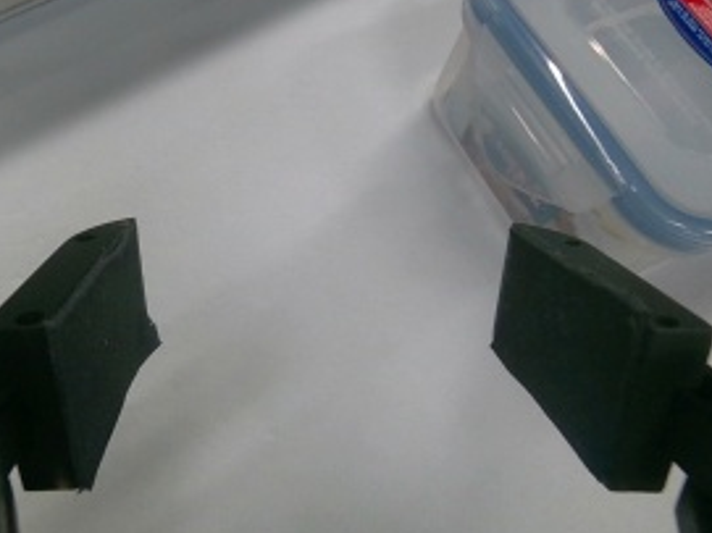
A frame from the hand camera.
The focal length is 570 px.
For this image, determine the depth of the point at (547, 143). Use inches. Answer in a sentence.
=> That's 5.6 inches.
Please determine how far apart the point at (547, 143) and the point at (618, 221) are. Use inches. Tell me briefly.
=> Straight line: 1.0 inches.
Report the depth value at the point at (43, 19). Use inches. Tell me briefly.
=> Depth: 6.6 inches.
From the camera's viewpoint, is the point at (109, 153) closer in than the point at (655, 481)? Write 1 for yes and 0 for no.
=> 0
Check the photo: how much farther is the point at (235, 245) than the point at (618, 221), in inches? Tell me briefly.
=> Approximately 0.9 inches.
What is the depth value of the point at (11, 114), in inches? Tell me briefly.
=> 6.0 inches or so.
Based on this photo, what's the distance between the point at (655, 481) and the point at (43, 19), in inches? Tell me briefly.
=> Roughly 7.7 inches in a straight line.
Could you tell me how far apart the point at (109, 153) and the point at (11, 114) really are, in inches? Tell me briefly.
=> About 1.2 inches apart.
